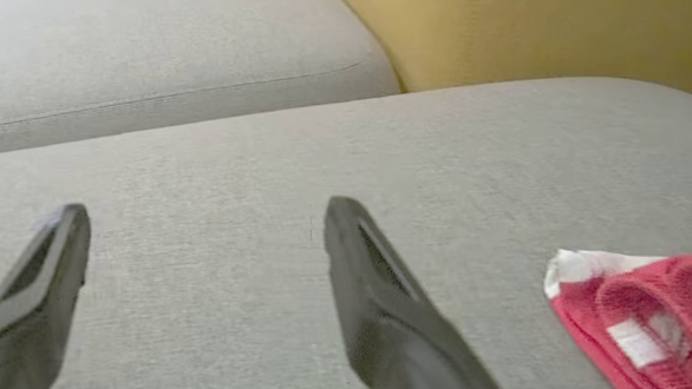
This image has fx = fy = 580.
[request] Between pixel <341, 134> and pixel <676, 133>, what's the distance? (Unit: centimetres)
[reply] 21.9 centimetres
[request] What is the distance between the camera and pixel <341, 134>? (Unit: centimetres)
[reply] 43.7 centimetres
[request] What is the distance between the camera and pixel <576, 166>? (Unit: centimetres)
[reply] 40.1 centimetres
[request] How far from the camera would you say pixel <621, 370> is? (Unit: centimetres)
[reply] 27.0 centimetres
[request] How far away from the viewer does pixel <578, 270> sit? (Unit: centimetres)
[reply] 29.3 centimetres
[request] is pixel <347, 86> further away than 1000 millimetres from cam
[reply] Nope
